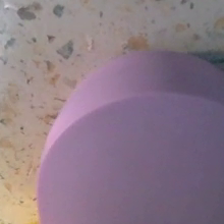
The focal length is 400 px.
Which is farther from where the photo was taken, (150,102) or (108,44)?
(108,44)

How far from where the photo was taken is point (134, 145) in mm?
59

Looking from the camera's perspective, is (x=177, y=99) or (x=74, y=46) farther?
(x=74, y=46)

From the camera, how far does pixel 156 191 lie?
61 mm

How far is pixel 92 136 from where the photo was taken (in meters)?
0.059

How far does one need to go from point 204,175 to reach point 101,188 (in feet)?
0.052

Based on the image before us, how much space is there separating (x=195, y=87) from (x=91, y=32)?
2.7 cm

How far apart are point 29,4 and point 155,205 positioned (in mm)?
42

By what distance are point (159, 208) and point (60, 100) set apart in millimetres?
32

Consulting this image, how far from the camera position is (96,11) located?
73 millimetres

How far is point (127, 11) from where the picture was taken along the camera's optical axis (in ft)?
0.239

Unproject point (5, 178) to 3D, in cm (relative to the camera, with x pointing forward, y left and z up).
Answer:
(9.4, 2.4, -1.5)

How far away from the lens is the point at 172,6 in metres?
0.072

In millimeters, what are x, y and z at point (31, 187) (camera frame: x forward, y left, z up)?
(95, 18, -17)

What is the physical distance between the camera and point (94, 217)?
0.064 m

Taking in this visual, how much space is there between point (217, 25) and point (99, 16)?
22mm

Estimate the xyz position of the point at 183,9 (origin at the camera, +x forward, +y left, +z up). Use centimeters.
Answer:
(7.2, -1.3, 1.9)

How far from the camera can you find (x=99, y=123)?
0.191 ft

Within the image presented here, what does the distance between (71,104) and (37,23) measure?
19mm

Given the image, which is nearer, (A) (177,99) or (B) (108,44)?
(A) (177,99)

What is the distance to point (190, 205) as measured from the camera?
61 millimetres
